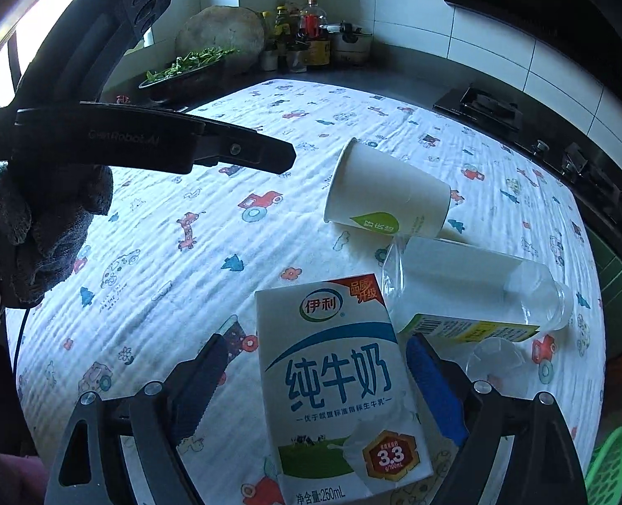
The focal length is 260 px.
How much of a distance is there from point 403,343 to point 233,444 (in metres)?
0.12

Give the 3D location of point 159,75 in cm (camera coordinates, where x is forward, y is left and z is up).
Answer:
(50.4, 43.5, 51.8)

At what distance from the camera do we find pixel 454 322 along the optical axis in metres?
0.12

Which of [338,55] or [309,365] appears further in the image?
[338,55]

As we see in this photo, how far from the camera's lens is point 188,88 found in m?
0.53

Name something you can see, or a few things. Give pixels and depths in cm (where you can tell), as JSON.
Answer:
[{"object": "plastic bottle", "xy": [465, 330], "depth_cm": 12.7}, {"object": "small clear cup", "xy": [498, 359]}]

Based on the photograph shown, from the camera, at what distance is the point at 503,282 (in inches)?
6.66

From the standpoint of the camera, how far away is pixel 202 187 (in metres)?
0.25

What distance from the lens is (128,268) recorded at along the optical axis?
186 millimetres

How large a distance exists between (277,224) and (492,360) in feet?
0.65

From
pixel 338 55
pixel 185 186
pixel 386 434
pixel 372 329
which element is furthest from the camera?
pixel 338 55

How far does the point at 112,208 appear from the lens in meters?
0.25

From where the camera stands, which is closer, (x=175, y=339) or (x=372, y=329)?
(x=372, y=329)

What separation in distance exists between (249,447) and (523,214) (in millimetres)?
362

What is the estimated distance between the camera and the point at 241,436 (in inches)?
4.37

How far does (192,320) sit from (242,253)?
6.5 centimetres

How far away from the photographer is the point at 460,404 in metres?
0.06

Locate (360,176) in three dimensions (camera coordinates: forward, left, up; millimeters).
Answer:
(163, -32, 51)
